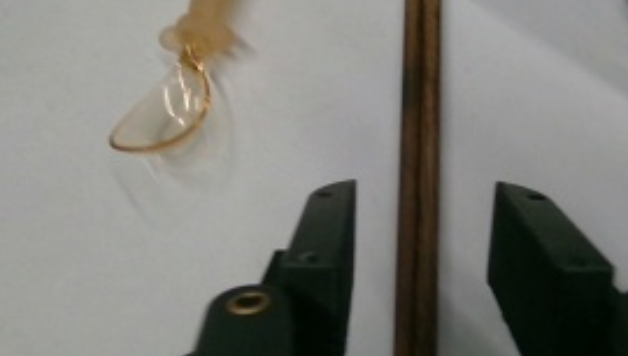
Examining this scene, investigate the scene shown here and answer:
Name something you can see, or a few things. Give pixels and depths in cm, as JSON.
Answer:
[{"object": "chopsticks", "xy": [417, 45], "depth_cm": 16.9}, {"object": "amber plastic spoon", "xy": [187, 89], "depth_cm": 17.6}]

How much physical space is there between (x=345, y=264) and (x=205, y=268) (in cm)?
7.7

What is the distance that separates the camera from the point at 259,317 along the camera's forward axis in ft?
0.22

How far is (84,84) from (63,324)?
0.09 m

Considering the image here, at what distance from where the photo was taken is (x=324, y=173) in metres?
0.15

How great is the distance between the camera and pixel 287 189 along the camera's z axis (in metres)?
0.15

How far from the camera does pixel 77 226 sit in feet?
0.54

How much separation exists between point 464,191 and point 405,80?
4.4 cm

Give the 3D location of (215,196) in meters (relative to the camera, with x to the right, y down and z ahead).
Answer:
(-0.030, 0.006, 0.159)

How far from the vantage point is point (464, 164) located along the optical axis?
147mm

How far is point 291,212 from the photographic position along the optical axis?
151 mm

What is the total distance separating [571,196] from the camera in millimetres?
135

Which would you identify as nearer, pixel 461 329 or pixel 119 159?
pixel 461 329

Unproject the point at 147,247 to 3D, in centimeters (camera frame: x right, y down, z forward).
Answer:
(-4.8, 2.1, 15.5)

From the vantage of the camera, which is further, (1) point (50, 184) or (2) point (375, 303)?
(1) point (50, 184)

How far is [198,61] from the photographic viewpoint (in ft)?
0.59

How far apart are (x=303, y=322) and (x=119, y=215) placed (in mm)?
107

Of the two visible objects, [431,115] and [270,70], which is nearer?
[431,115]
